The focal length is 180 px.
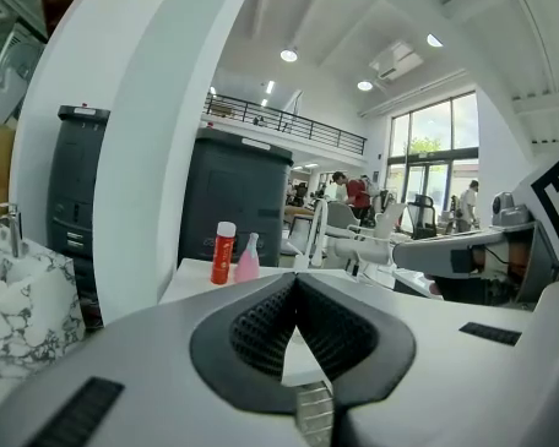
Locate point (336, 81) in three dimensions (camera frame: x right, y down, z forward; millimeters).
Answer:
(1976, -4936, 5103)

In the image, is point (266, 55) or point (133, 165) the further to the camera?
point (266, 55)

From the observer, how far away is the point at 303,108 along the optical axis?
5370 mm

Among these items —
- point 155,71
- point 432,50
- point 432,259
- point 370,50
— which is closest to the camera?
point 432,259

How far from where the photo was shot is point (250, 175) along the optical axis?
810mm

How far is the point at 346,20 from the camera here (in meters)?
2.770

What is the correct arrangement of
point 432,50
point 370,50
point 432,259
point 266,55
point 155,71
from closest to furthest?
point 432,259 → point 155,71 → point 432,50 → point 370,50 → point 266,55

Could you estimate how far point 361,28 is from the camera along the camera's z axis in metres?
2.862

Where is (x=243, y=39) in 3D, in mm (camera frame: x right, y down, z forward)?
(-1214, -5401, 3859)

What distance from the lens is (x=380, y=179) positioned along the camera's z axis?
5.703 m

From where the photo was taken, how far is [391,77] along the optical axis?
4.126 meters

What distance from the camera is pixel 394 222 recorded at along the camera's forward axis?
56.56 inches

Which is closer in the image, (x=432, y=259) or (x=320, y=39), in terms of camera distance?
(x=432, y=259)

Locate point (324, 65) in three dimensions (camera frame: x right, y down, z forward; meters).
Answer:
(1.438, -5.178, 4.628)

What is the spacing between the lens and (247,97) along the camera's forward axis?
5.213 metres

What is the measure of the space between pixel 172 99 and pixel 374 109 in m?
6.972

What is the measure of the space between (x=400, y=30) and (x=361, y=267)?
5568mm

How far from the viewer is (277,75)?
185.84 inches

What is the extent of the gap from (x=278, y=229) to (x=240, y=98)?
19.978 feet

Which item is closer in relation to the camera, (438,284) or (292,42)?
(438,284)

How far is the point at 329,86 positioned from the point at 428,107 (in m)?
3.382

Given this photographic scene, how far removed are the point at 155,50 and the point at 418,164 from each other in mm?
6343

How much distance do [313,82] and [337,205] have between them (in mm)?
5430
